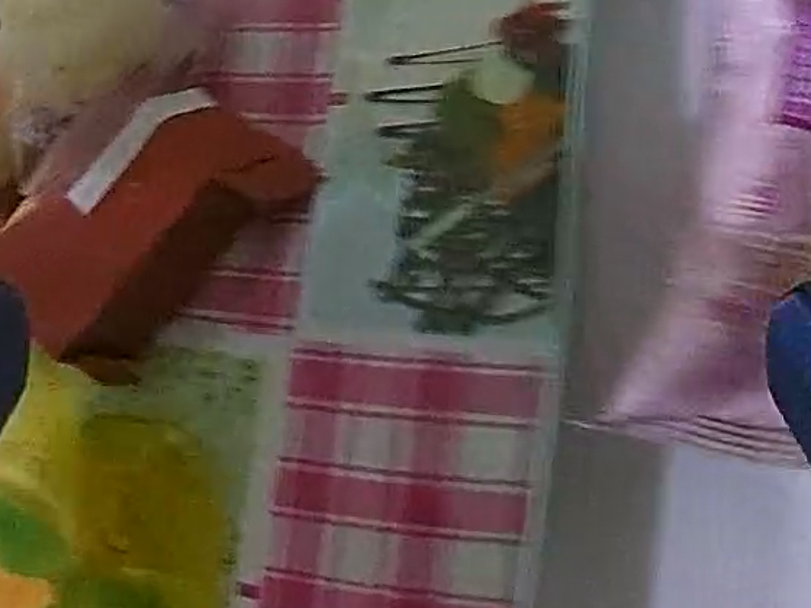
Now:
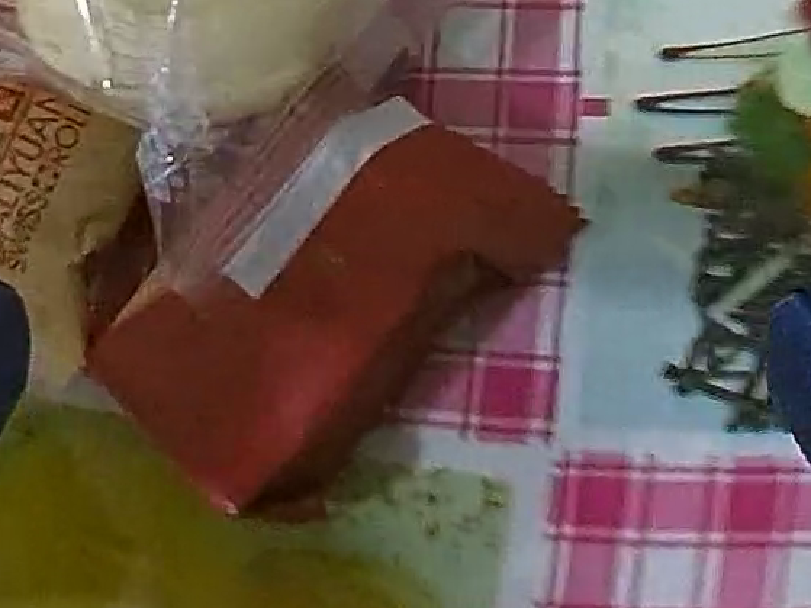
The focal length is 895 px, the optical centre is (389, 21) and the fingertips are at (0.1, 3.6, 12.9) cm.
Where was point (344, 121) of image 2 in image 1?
[149, 101]
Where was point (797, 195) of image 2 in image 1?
[480, 160]
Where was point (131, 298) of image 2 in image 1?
[8, 219]
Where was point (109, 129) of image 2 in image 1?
[2, 105]
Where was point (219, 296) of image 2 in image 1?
[61, 215]
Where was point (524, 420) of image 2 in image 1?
[274, 318]
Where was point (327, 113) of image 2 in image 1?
[136, 95]
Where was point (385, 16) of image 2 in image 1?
[177, 30]
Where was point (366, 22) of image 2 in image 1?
[161, 33]
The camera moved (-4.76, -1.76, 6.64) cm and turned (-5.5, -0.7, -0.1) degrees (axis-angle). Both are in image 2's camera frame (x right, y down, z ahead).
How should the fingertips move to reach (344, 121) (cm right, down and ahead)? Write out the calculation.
Same point in image 1: (149, 101)
Lens distortion: small
With the camera's turn undone = (149, 101) rotated by (5.5, 0.7, 0.1) degrees = (162, 14)
Shift in x = 162 - 344 = -182 px
Pixels from centre = 162 - 389 = -227 px
Depth = (focal length * move right - pixels from centre * move ahead) / shift = (895 * (-4.76) - (-227) * 6.64) / (-182) = (-4260.2 - (-1507.28)) / (-182) = -2752.92 / (-182) = 15.1 cm
Right of the camera = (x - centre x) * depth / focal length = (344 - 389) * 15.1 / 895 = -0.8 cm
Down from the camera = (y - centre y) * depth / focal length = (121 - 21) * 15.1 / 895 = 1.7 cm
From the fingertips = (right, down, depth) - fingertips = (-0.8, 1.7, 15.1) - (0.1, 3.6, 12.9) = (-0.9, -1.9, 2.2) cm
Is that point where the fingertips would close? no
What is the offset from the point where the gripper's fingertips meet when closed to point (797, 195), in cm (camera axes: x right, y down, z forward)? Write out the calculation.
Same point in image 1: (480, 160)
Lens distortion: too large to triangulate
Depth by eye: about 14.4 cm
Right of the camera: about 7.2 cm
Down from the camera: about 3.1 cm
From the fingertips = (right, down, depth) - fingertips = (7.2, 3.1, 14.4) - (0.1, 3.6, 12.9) = (7.1, -0.5, 1.5) cm
Is that point where the fingertips would close? no
